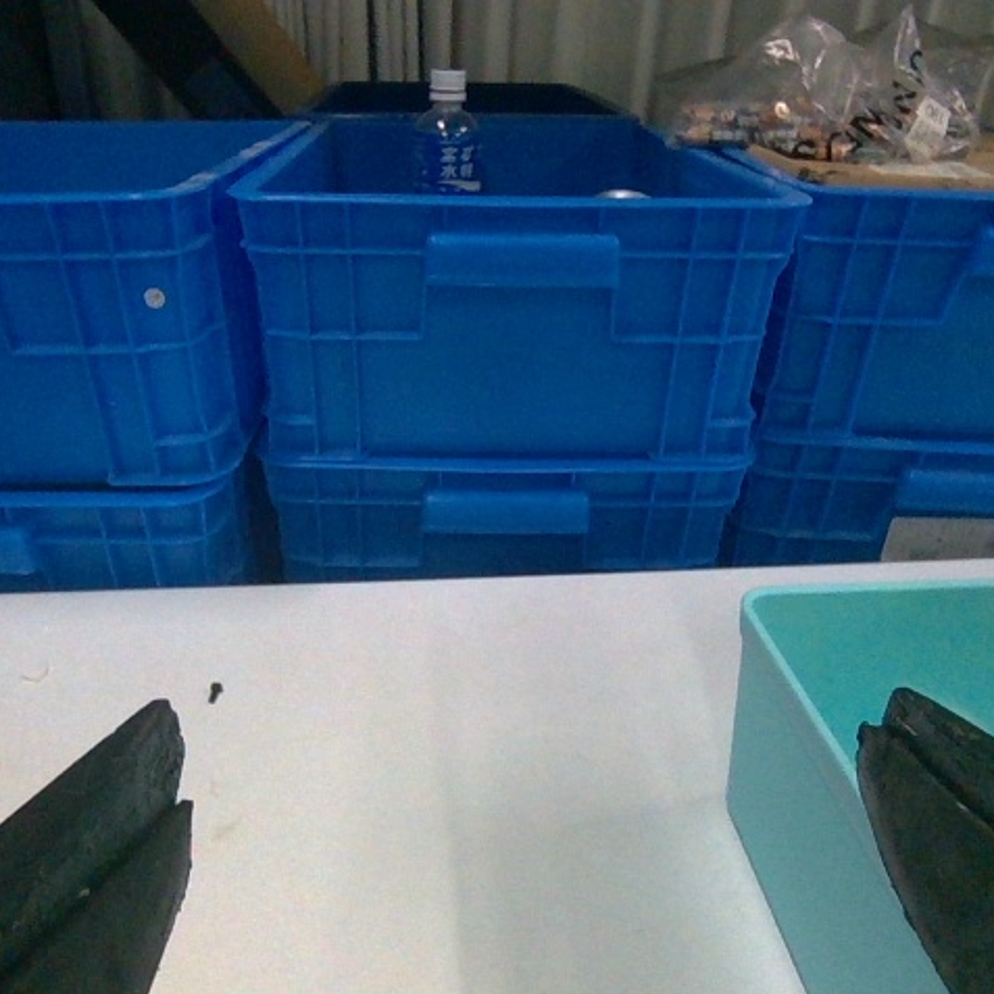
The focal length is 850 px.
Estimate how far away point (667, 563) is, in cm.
57.5
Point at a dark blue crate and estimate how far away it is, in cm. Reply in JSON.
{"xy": [382, 519], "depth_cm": 55.1}
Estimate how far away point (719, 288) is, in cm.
47.8
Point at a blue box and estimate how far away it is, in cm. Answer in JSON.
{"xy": [817, 640], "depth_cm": 33.4}
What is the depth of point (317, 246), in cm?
46.1
